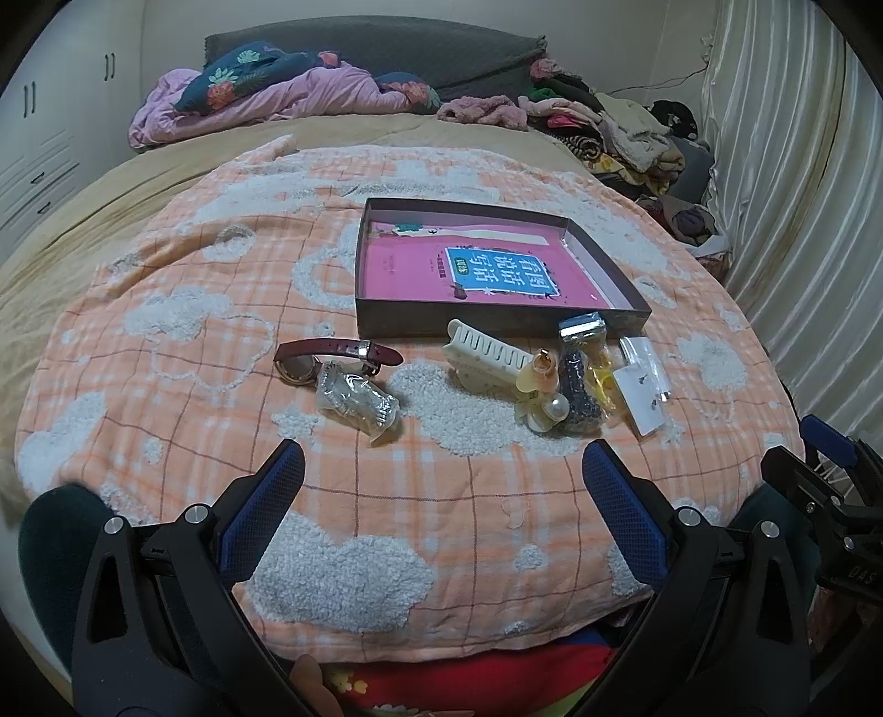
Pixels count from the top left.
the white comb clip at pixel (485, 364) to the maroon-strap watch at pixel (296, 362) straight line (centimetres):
14
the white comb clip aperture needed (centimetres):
6
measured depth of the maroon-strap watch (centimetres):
24
